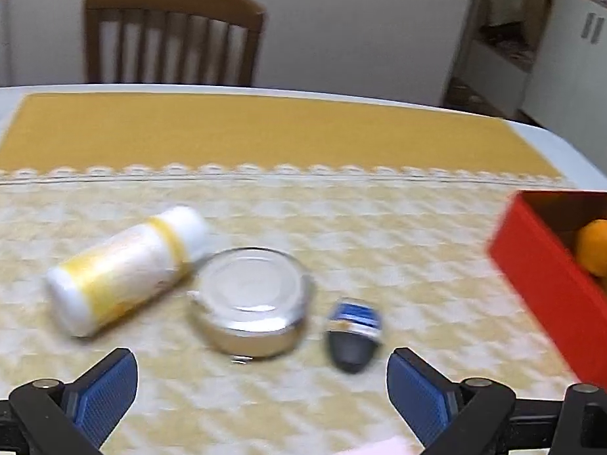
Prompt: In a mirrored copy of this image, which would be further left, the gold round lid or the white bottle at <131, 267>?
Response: the gold round lid

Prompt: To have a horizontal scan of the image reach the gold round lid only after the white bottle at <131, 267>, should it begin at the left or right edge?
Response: left

